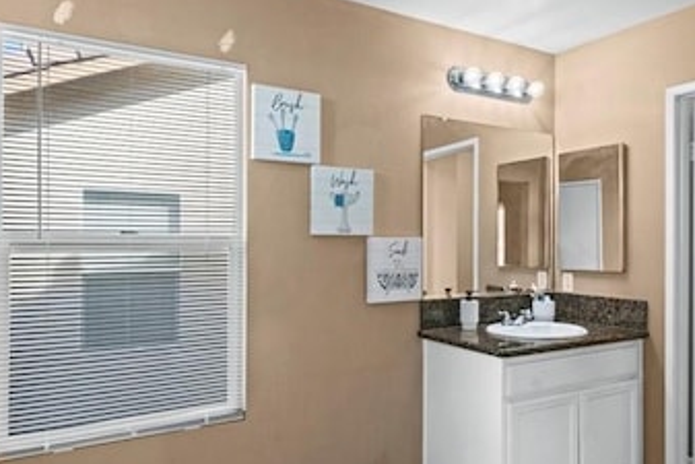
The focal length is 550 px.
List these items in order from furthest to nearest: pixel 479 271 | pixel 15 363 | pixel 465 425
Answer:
pixel 479 271 > pixel 465 425 > pixel 15 363

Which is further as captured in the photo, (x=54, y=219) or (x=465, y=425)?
(x=465, y=425)

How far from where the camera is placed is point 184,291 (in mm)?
2340

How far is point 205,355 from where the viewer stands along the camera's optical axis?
2.37m

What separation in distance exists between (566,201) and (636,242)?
1.59 feet

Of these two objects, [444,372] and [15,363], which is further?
[444,372]

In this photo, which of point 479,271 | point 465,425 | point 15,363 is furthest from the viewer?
point 479,271

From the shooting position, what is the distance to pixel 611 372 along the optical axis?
266cm

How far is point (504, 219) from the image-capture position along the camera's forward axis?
10.3 ft

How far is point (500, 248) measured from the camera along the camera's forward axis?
3115 mm

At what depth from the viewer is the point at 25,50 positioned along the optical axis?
2.09 metres

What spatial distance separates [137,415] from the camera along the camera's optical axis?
87.6 inches

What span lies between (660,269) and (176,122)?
2.43 metres

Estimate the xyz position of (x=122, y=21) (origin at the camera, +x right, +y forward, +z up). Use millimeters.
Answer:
(-876, 2243, 821)

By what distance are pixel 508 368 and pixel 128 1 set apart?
2.16 metres

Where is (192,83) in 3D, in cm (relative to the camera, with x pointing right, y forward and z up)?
(-64, 238, 62)

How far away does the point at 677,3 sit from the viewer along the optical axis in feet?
8.68

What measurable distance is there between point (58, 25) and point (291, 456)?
2006 mm

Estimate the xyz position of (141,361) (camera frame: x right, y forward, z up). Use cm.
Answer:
(-83, 225, -53)

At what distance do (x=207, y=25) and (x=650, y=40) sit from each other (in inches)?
87.2

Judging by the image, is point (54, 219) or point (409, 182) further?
point (409, 182)

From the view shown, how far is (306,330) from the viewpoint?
8.36 ft

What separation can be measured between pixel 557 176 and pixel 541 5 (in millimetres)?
1039
